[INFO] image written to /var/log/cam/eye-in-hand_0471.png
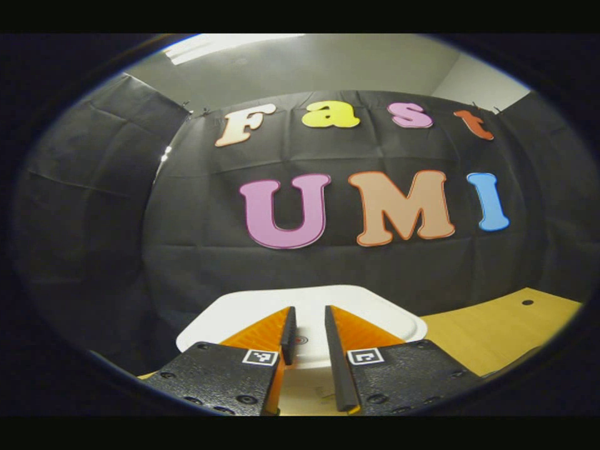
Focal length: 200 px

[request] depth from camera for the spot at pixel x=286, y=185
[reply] Its depth is about 0.657 m.
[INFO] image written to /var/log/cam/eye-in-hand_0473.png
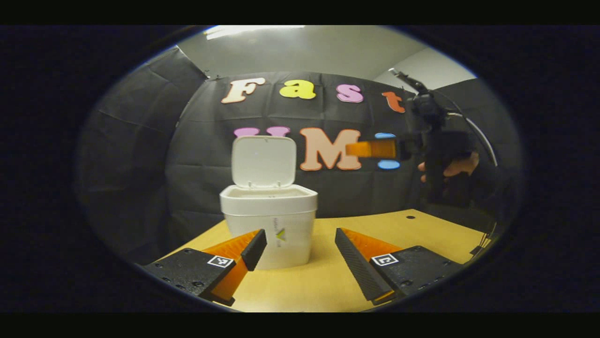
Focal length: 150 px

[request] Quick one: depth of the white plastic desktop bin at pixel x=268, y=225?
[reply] Looks like 0.293 m.
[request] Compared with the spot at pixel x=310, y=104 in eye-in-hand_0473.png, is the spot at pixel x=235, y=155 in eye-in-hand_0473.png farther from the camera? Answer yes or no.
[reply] No
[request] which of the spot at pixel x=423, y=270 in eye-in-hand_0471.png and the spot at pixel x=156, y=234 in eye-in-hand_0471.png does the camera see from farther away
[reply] The farther one is the spot at pixel x=156, y=234 in eye-in-hand_0471.png.
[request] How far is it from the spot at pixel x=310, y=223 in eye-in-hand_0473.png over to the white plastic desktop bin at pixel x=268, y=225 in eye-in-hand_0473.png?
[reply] Close to 0.099 m.
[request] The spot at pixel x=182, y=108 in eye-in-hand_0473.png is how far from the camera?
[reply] Maybe 0.694 m.
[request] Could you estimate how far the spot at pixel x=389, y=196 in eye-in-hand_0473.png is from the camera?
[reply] The spot at pixel x=389, y=196 in eye-in-hand_0473.png sits about 0.805 m away.
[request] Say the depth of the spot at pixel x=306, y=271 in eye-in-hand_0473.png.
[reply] Close to 0.337 m.
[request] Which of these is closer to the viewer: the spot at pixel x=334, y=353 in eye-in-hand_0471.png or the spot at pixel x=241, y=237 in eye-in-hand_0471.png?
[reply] That's the spot at pixel x=334, y=353 in eye-in-hand_0471.png.
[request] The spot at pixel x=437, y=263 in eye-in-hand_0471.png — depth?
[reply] I'd say 0.532 m.
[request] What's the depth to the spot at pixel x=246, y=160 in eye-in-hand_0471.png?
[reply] It's roughly 0.708 m from the lens.
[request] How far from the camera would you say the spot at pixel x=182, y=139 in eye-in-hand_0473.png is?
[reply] Close to 0.709 m.
